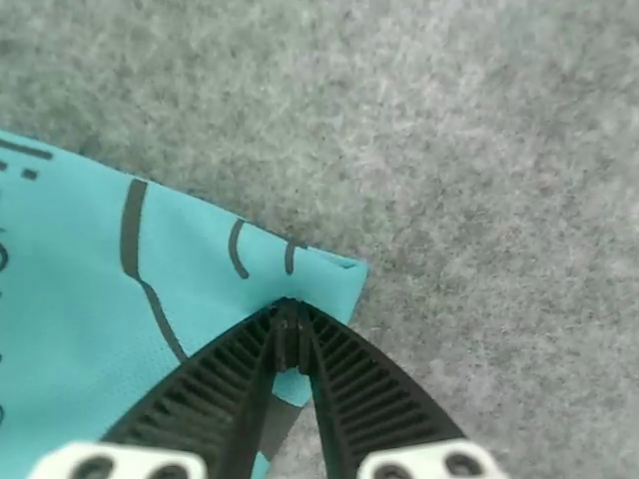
Depth estimate for the spot at pixel (463, 215), please.
A. 70 millimeters
B. 122 millimeters
Answer: B
i need the depth for the spot at pixel (91, 438)
A. 27 millimeters
B. 120 millimeters
C. 57 millimeters
Answer: B
How long would a straight line from the spot at pixel (507, 18) to the spot at pixel (91, 438) be?
A. 76 millimeters
B. 152 millimeters
Answer: B
depth from camera for the spot at pixel (507, 18)
A. 53 millimeters
B. 112 millimeters
Answer: B
Would the spot at pixel (614, 31) be more than 300 millimeters from the camera in this shot?
A. Yes
B. No
Answer: B
Find the distance between the spot at pixel (614, 31) and the spot at pixel (576, 188).
A. 40 millimeters
B. 87 millimeters
Answer: A
